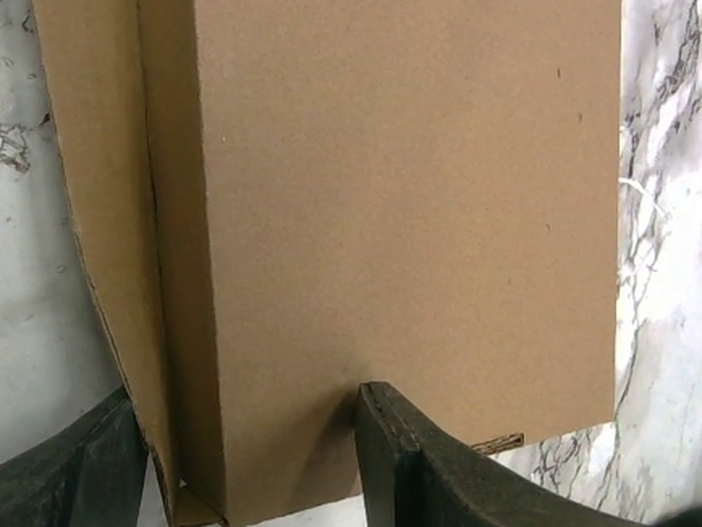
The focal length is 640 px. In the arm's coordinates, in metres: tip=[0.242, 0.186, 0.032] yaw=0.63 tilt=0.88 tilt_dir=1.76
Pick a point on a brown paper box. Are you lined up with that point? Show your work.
Brown paper box: pixel (377, 102)
Going straight down, the gripper lands at: (252, 392)
Offset right in the picture ≈ 0.028 m
Offset up in the picture ≈ 0.067 m
Picture right, in the arm's axes = (cos(yaw), sin(yaw)) = (cos(0.63), sin(0.63)) = (0.808, 0.589)
Picture up, in the arm's axes = (-sin(yaw), cos(yaw)) = (-0.589, 0.808)
Move = offset right × picture right + offset up × picture up = 0.028 × (0.808, 0.589) + 0.067 × (-0.589, 0.808) = (-0.017, 0.071) m
Target = tip + move = (0.242, 0.186) + (-0.017, 0.071) = (0.225, 0.257) m
Distance to move = √((-0.017)² + 0.071²) = 0.073 m
Lined up (within 0.02 m)? 0.073 ≥ 0.02, so no
